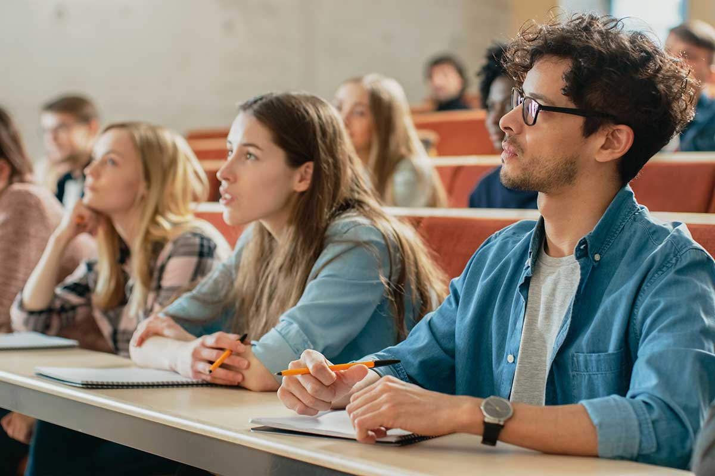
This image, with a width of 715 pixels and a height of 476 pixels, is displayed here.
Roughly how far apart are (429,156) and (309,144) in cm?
267

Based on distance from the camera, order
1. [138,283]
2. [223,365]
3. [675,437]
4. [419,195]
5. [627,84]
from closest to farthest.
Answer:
[675,437]
[627,84]
[223,365]
[138,283]
[419,195]

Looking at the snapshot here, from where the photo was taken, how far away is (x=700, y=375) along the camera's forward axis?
1.15 meters

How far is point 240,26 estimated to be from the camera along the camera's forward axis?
703cm

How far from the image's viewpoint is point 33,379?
1699 millimetres

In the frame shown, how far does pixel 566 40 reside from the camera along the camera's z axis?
1.39m

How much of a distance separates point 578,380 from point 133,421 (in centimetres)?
66

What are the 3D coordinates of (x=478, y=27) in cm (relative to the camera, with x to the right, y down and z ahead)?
(106, -186, 862)

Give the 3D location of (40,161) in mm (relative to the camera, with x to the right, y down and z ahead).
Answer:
(-1853, -447, 5703)

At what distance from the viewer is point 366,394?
1227 mm

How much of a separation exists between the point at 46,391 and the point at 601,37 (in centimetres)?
106

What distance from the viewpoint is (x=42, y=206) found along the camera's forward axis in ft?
9.38

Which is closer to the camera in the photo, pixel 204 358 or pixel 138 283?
pixel 204 358

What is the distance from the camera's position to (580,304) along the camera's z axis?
1.33 m

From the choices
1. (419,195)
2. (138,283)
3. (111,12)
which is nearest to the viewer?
(138,283)

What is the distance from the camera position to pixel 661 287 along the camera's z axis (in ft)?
4.06

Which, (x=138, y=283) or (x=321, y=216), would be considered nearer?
(x=321, y=216)

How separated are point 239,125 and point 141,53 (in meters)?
4.82

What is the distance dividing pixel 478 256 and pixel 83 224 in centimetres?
135

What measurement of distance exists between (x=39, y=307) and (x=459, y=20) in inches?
258

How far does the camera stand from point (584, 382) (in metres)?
1.31

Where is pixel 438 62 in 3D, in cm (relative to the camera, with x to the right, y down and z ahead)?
(61, -133, 738)

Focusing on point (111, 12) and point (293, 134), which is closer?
point (293, 134)
